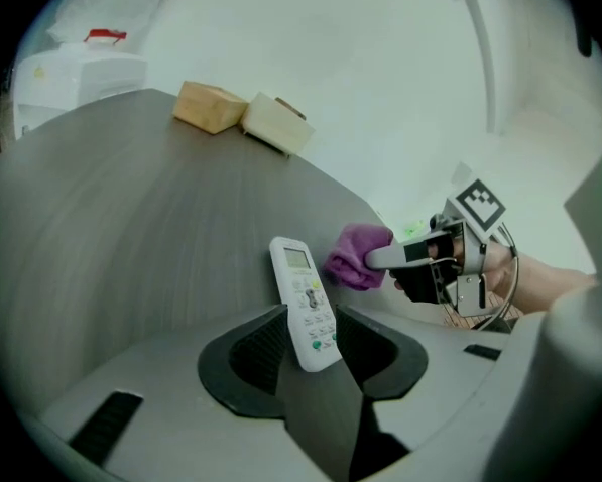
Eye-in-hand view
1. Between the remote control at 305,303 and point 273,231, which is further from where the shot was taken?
Point 273,231
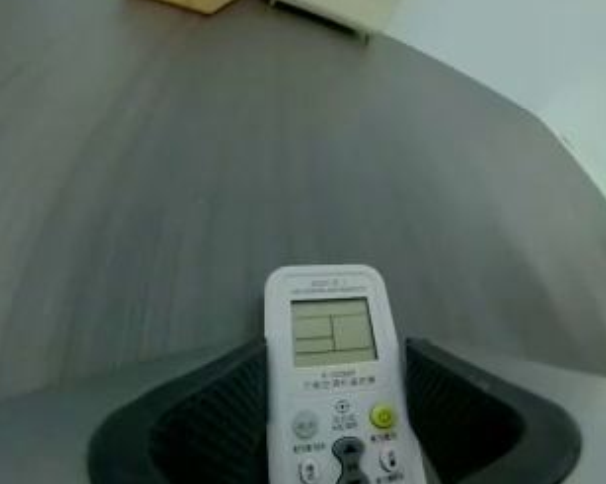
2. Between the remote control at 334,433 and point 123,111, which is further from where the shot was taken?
Point 123,111
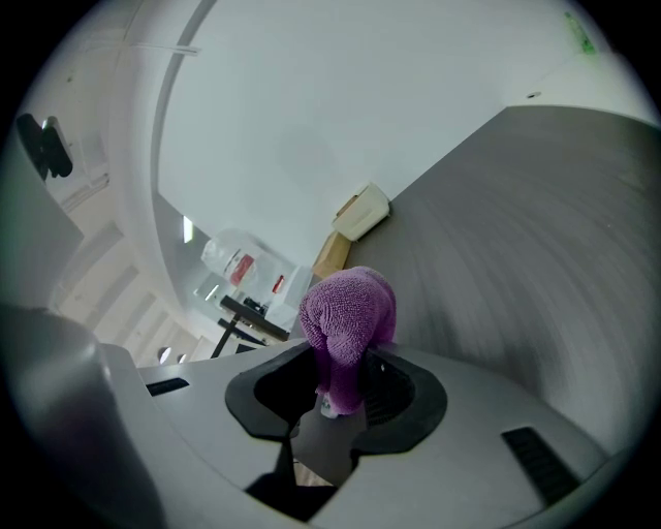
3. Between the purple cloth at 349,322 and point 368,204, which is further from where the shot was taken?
Point 368,204
